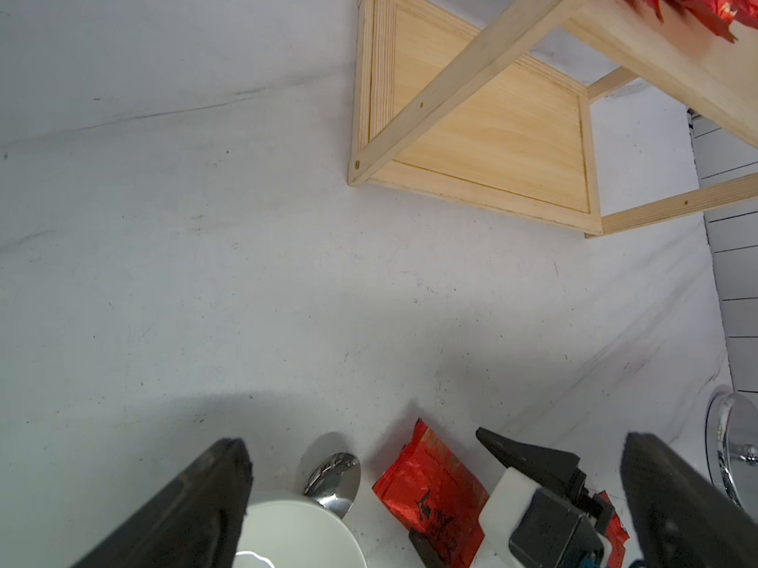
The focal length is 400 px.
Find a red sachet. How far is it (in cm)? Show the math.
Position in the image: (430, 492)
Opposite edges: (397, 458), (481, 541)
Size in pixels = √((481 - 397)² + (541 - 458)²) = 118 px
Real size ≈ 8.5 cm
Distance from the camera = focal length · real size / size in pixels = 400 · 8.5 / 118 = 28.8 cm
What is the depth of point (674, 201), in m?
0.385
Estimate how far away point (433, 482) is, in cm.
28.4
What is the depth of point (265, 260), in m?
0.271
